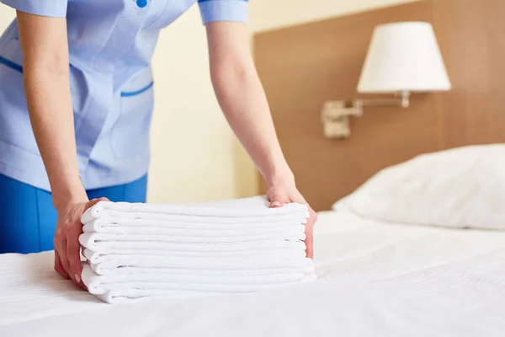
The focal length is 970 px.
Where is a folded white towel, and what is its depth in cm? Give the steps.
Pixel: (180, 286)
Opposite edges: (89, 287), (315, 277)
Size in the image = √((315 − 89)² + (287 − 277)²) = 226 px
Actual size ≈ 32.0 cm
Distance from the camera = focal length × actual size / size in the image = 970 × 32.0 / 226 = 137.3 cm
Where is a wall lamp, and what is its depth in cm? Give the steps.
Pixel: (392, 72)
Opposite edges: (325, 130), (434, 35)
Size in the image = √((434 − 325)² + (130 − 35)²) = 145 px
Actual size ≈ 39.8 cm
Distance from the camera = focal length × actual size / size in the image = 970 × 39.8 / 145 = 266.2 cm
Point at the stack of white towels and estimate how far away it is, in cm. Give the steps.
Pixel: (192, 248)
Opposite edges: (82, 252), (305, 245)
Size in the image = √((305 − 82)² + (252 − 245)²) = 223 px
Actual size ≈ 31.7 cm
Distance from the camera = focal length × actual size / size in the image = 970 × 31.7 / 223 = 137.9 cm
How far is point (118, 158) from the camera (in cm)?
188.0
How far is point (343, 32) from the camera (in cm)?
310.3
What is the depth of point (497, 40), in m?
2.659
